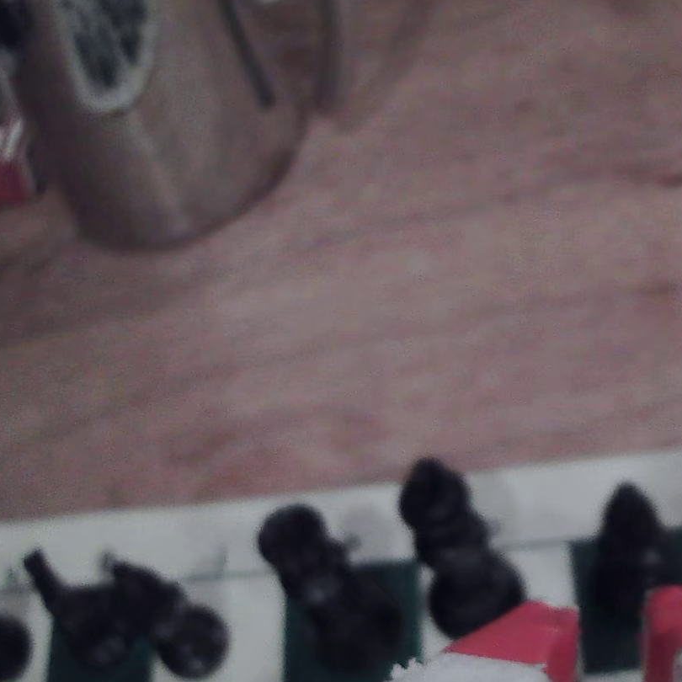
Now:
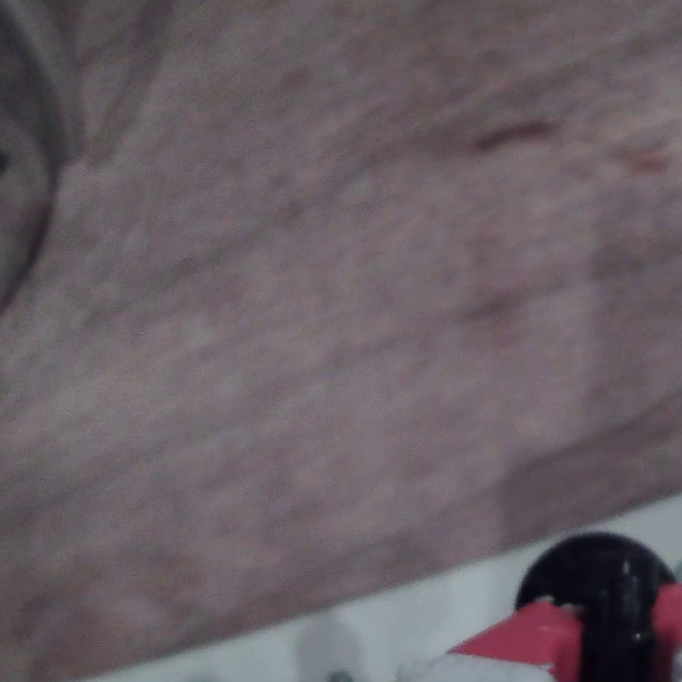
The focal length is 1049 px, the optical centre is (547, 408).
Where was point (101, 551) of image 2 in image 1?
[297, 404]
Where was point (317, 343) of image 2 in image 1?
[518, 289]
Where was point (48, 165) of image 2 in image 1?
[299, 121]
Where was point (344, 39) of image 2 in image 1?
[567, 88]
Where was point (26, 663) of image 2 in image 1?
[198, 480]
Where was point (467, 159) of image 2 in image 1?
[655, 190]
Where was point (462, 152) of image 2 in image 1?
[652, 184]
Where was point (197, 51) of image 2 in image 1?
[440, 70]
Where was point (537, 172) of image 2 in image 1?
out of view
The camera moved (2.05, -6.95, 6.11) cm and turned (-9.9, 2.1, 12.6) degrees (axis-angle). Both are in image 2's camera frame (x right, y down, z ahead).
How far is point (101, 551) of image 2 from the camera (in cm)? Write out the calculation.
In image 1: (297, 404)
Lens distortion: too large to triangulate
Depth: about 23.1 cm
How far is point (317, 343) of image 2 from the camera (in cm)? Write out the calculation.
In image 1: (518, 289)
Lens distortion: small
Corrected for the turn = (518, 289) rotated by (9.9, -2.1, -12.6) degrees = (431, 115)
Disparity in y = 115 - 343 = -228 px
Pixels from centre = 115 - 408 = -293 px
Depth = (focal length * move down - pixels from centre * move ahead) / disparity = (1049 * (-6.95) - (-293) * 6.11) / (-228) = (-7290.55 - (-1790.23)) / (-228) = -5500.32 / (-228) = 24.1 cm
